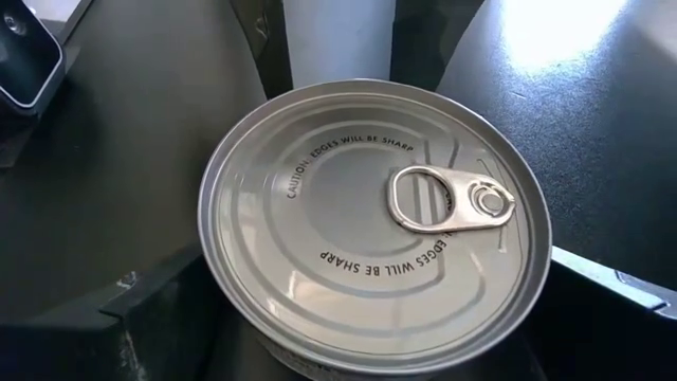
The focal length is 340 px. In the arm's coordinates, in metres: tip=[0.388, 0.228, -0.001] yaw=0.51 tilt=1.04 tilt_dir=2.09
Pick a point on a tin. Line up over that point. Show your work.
Tin: pixel (377, 221)
Spot straight below the gripper: (371, 249)
Gap right in the picture ≈ 0.000 m
Gap up in the picture ≈ -0.007 m, ignoring height (the point only appears above the landing spot because of the viewpoint)
Picture right, in the arm's axes = (cos(yaw), sin(yaw)) = (cos(0.51), sin(0.51)) = (0.873, 0.488)
Picture up, in the arm's axes = (-sin(yaw), cos(yaw)) = (-0.488, 0.873)
Move = gap right * picture right + gap up * picture up = 0.000 * (0.873, 0.488) + (-0.007) * (-0.488, 0.873) = (0.003, -0.006) m
Target = tip + move = (0.388, 0.228) + (0.003, -0.006) = (0.391, 0.222) m
Distance to move = sqrt(0.003^2 + (-0.006)^2) = 0.007 m
Lined up before moving (within 0.02 m)? 0.007 < 0.02, so yes
